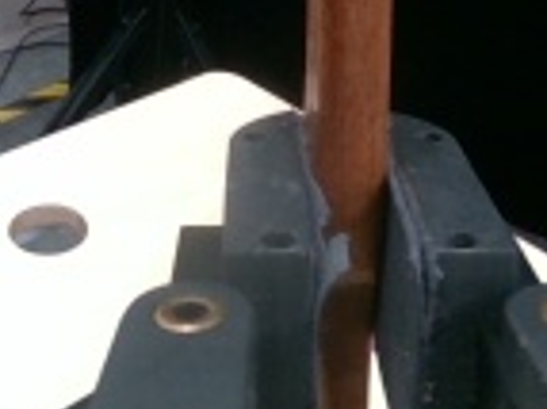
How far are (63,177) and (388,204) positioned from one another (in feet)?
1.682

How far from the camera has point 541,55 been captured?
127.2 cm

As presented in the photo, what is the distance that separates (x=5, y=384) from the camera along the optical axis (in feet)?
1.440

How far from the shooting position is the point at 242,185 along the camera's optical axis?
0.298ft

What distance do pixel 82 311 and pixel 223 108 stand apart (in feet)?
0.833

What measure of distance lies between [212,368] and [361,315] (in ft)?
0.118

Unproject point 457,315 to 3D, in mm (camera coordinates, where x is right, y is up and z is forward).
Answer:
(17, -10, 80)

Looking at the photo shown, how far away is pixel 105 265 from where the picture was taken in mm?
519

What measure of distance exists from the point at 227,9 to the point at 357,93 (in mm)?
1512

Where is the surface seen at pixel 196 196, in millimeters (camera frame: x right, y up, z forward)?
(-55, 6, 590)

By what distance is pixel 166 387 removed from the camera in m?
0.063

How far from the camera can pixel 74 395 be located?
0.441 meters

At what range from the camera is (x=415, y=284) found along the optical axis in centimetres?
8.1

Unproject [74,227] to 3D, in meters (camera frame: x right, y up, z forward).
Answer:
(-0.130, -0.014, 0.542)

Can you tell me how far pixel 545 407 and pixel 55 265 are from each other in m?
0.473

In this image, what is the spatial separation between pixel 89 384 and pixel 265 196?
38.5 centimetres

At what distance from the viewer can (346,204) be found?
0.307ft

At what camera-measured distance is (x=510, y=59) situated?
130.3 centimetres
